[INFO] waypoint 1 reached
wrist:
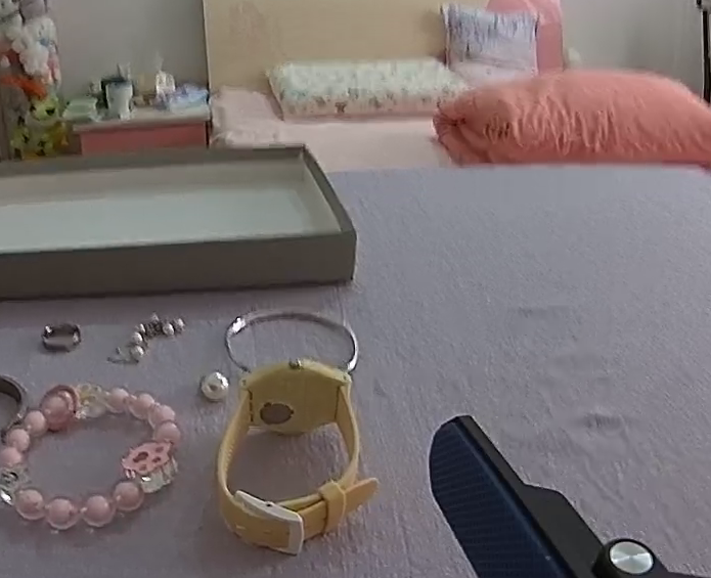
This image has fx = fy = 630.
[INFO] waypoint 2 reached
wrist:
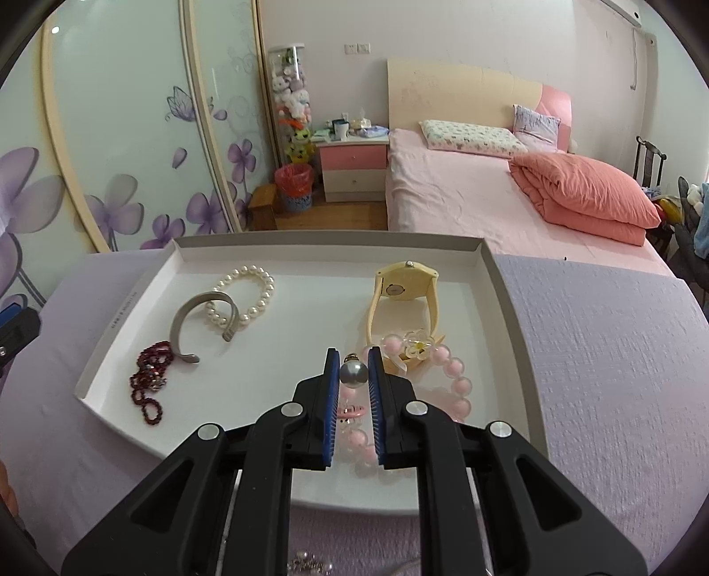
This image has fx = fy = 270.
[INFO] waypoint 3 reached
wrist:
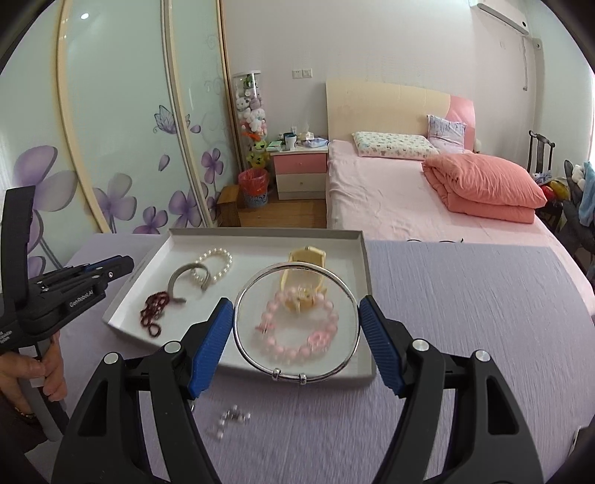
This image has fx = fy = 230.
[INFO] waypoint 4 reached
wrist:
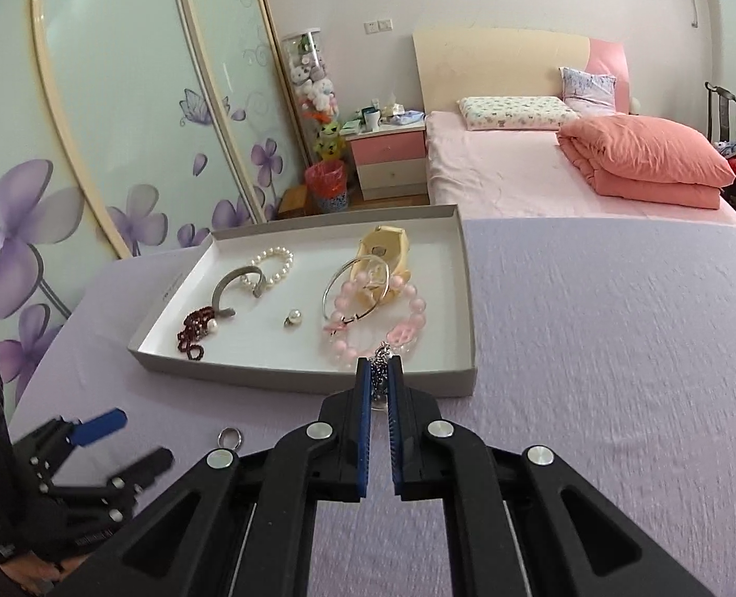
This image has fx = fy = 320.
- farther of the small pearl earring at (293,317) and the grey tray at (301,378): small pearl earring
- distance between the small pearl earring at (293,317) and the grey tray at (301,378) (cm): 8.3
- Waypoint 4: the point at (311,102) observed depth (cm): 172.1
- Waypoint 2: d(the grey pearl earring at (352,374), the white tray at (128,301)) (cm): 23.4
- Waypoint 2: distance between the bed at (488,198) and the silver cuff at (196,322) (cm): 110.9
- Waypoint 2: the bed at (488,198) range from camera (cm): 98.4
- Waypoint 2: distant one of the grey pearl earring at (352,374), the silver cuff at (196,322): silver cuff
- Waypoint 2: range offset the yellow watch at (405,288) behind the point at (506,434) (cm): 14.2
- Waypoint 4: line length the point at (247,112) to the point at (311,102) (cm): 47.4
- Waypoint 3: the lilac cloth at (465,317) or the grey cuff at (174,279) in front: lilac cloth
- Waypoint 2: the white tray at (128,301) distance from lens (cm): 19.8
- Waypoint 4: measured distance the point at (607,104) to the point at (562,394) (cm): 219.4
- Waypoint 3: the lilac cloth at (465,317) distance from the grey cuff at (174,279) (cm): 39.7
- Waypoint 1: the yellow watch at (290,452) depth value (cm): 25.2
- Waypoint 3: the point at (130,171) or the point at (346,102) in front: point at (130,171)
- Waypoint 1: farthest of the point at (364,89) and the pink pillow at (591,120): point at (364,89)
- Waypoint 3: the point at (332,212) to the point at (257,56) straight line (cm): 167.6
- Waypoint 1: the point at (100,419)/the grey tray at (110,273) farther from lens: grey tray at (110,273)
